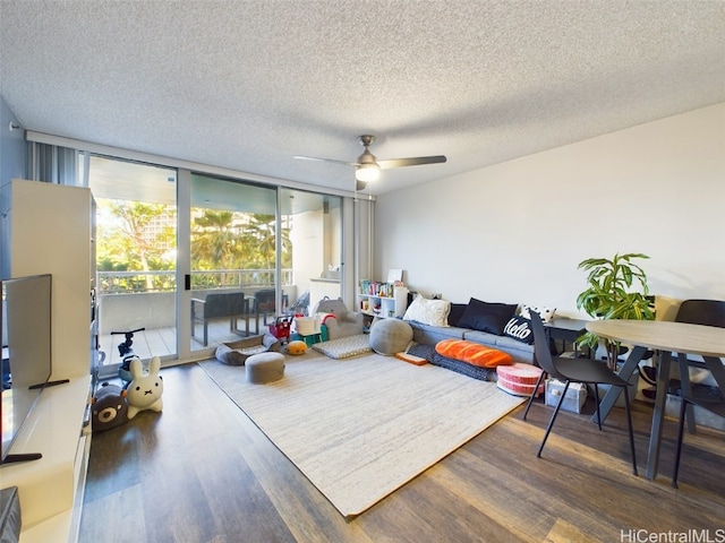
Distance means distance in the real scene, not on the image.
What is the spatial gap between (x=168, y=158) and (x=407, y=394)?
3791mm

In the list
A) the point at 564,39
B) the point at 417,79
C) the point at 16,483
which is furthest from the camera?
the point at 417,79

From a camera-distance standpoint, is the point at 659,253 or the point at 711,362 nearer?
the point at 711,362

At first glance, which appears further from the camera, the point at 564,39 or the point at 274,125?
the point at 274,125

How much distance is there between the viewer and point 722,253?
2.49m

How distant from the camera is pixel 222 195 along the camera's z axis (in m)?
4.21

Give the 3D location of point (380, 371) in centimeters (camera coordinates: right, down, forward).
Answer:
(20, 114, 345)

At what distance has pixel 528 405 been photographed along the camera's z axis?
250 cm

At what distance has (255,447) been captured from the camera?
81.9 inches

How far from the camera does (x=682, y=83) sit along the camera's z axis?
2178mm

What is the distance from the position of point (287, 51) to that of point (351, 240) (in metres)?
3.81

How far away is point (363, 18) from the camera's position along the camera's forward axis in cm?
159

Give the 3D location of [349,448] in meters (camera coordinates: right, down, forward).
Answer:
(-0.09, 1.20, 2.05)

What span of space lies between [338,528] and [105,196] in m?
4.53

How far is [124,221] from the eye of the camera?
3539 mm

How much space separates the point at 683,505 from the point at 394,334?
109 inches

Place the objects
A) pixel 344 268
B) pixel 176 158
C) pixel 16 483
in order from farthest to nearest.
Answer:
pixel 344 268
pixel 176 158
pixel 16 483

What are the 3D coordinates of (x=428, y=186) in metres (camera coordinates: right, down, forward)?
(1.05, -1.35, 4.80)

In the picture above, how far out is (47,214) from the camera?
78.8 inches

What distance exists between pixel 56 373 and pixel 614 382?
12.0 feet

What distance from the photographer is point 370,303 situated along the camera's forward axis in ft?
17.5

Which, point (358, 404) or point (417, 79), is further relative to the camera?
point (358, 404)

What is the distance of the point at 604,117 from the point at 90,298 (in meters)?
4.40
